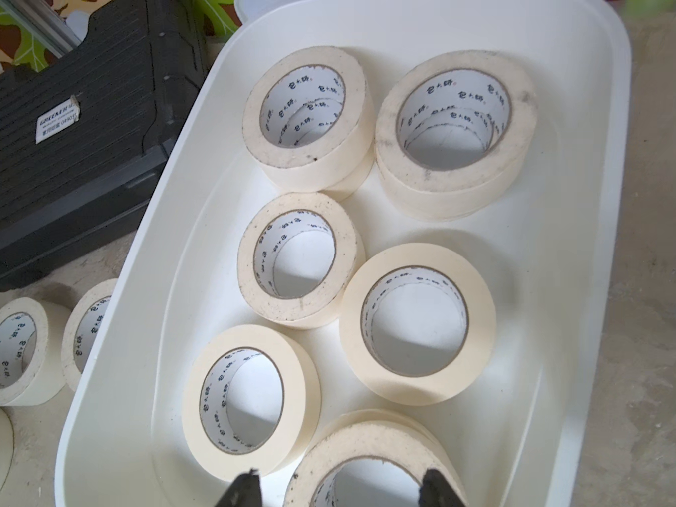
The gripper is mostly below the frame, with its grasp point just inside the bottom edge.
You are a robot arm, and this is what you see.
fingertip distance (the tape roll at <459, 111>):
319 mm
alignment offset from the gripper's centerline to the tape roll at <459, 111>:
right by 110 mm, then up by 94 mm
